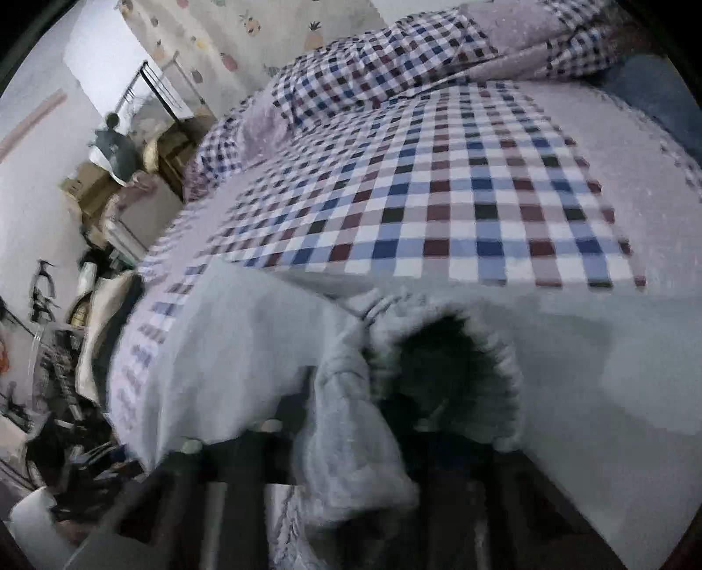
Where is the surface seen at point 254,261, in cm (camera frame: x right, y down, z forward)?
(-12.2, -5.7, 34.4)

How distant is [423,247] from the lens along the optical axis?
0.749 ft

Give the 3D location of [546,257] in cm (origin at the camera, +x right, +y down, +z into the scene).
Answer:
(16.1, -3.8, 17.3)

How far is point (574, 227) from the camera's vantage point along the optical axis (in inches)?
6.78

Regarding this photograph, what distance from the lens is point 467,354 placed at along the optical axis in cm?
10.4

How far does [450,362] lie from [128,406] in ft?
1.476

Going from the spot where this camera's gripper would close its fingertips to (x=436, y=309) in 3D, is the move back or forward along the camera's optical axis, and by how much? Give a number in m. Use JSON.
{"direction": "back", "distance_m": 0.033}

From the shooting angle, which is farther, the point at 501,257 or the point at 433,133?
the point at 433,133

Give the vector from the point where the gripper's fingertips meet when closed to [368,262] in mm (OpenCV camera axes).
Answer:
(18, -75, 114)

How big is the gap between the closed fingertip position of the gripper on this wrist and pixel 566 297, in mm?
150

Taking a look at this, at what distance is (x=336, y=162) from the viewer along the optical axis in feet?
1.395

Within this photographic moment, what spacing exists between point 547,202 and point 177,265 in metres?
0.673

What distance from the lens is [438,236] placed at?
23.0cm

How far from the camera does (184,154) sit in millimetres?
1134

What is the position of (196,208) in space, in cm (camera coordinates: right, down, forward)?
(-53.1, -33.9, 80.9)

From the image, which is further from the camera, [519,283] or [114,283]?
[114,283]

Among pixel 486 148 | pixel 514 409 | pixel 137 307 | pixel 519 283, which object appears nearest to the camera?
pixel 514 409

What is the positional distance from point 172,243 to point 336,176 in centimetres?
59.4

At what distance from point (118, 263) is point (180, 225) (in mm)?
992

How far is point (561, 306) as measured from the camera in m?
0.134

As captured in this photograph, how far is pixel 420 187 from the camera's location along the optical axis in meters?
0.281

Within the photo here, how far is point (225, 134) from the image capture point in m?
0.770

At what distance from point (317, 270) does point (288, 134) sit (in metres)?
0.649

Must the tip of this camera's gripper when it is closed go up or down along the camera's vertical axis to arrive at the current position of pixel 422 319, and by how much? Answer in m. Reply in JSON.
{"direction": "up", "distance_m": 0.031}

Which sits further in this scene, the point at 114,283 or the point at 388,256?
the point at 114,283

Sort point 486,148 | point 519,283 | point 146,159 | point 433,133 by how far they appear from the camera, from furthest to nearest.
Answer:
point 146,159, point 433,133, point 486,148, point 519,283

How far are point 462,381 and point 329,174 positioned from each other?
394 millimetres
